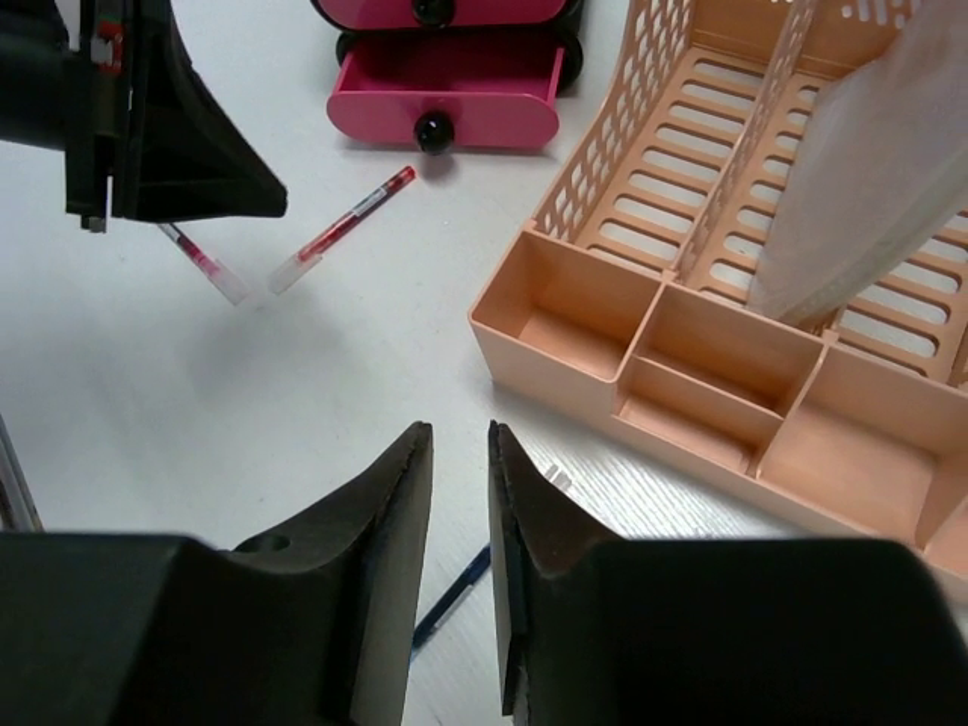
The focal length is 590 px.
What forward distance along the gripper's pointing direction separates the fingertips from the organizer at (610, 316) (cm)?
17.0 cm
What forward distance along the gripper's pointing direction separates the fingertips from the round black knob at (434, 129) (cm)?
32.2 cm
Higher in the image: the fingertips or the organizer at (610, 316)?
the organizer at (610, 316)
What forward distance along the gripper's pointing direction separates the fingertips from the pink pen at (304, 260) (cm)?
26.7 cm
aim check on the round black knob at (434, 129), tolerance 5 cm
no
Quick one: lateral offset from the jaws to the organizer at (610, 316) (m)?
right 0.081 m
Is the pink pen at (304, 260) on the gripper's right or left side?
left
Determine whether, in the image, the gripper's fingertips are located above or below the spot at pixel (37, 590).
above
